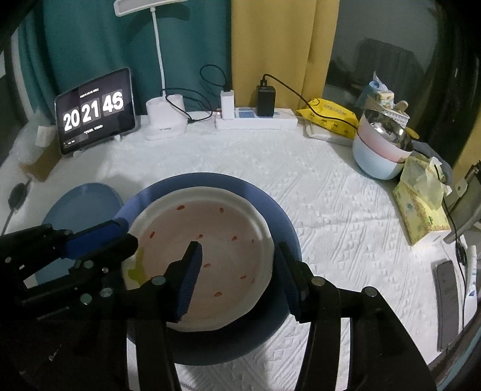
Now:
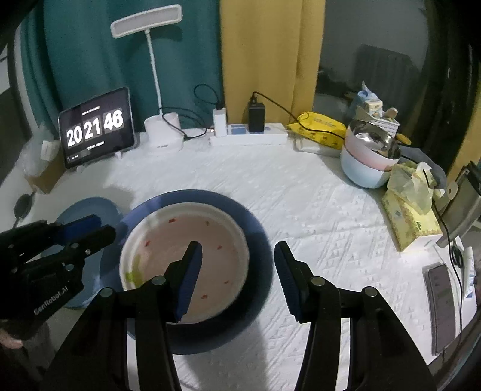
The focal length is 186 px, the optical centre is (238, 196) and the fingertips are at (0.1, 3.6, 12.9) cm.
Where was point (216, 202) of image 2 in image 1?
[231, 186]
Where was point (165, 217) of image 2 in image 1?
[172, 204]
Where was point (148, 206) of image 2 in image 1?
[152, 191]
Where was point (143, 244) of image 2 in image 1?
[147, 236]
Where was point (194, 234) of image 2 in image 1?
[205, 223]
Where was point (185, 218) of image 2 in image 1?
[196, 205]
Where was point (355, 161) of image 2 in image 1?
[369, 151]
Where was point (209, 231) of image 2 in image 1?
[222, 219]
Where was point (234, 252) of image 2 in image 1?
[253, 243]
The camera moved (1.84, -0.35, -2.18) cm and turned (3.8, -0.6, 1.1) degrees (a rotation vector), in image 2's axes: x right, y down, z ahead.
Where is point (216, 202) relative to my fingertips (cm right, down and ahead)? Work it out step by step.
In image 1: (231, 186)
Lens distortion: small
Corrected for the turn = (231, 186) rotated by (-3.8, 0.6, -1.1) degrees = (233, 198)
Parallax in x = 233 - 216 = 17 px
Pixels from centre = 233 - 238 = -5 px
Depth = (focal length * move right - pixels from centre * move ahead) / parallax = (186 * 1.84 - (-5) * (-2.18)) / 17 = (342.24 - 10.9) / 17 = 331.34 / 17 = 19.5 cm
Right of the camera = (x - centre x) * depth / focal length = (216 - 238) * 19.5 / 186 = -2.3 cm
Down from the camera = (y - centre y) * depth / focal length = (202 - 196) * 19.5 / 186 = 0.6 cm
From the fingertips = (right, down, depth) - fingertips = (-2.3, 0.6, 19.5) - (0.1, 3.6, 12.9) = (-2.4, -3.0, 6.6) cm
Between the fingers? no
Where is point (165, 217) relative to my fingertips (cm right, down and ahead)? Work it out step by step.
In image 1: (172, 204)
Lens distortion: small
Corrected for the turn = (172, 204) rotated by (-3.8, 0.6, -1.1) degrees = (174, 218)
Parallax in x = 174 - 165 = 9 px, too small to triangulate
Depth: about 18.7 cm
Right of the camera: about -7.8 cm
Down from the camera: about 2.2 cm
From the fingertips = (right, down, depth) - fingertips = (-7.8, 2.2, 18.7) - (0.1, 3.6, 12.9) = (-7.9, -1.4, 5.8) cm
Between the fingers? no
